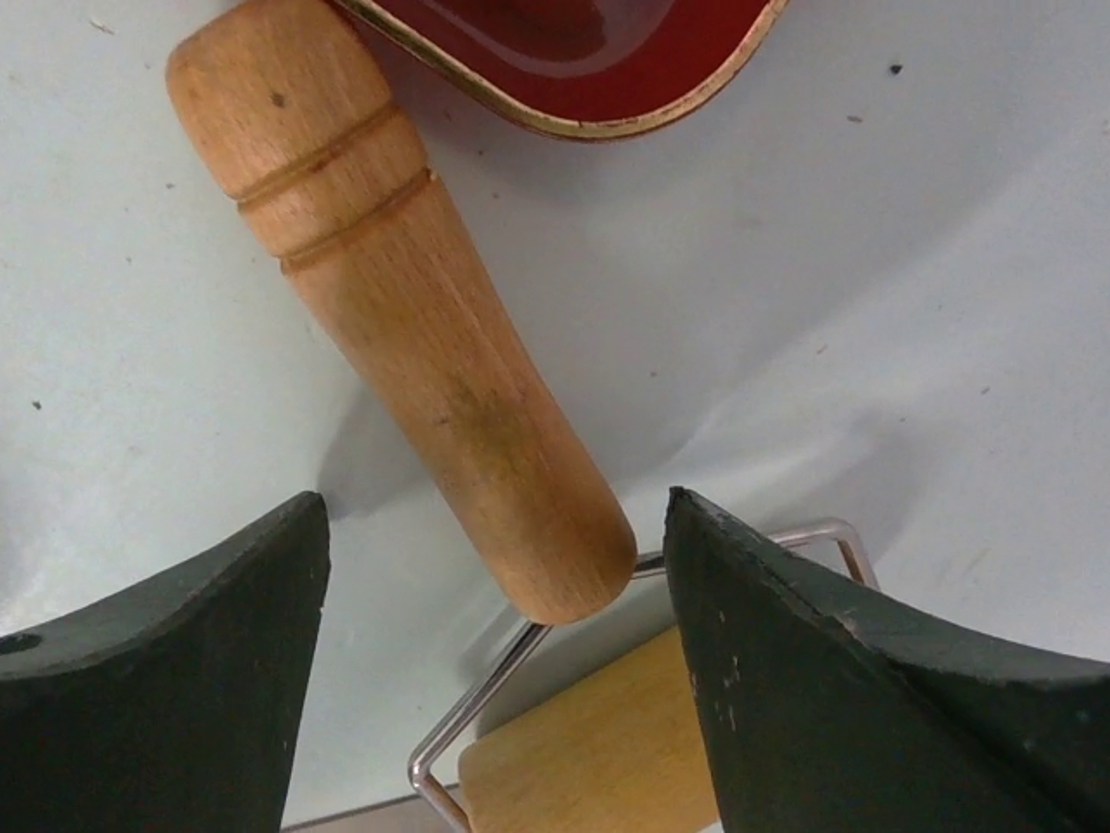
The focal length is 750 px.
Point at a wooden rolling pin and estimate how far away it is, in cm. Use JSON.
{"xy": [304, 137], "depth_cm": 10.1}
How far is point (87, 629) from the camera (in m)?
0.080
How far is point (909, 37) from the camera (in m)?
0.140
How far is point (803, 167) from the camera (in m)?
0.146
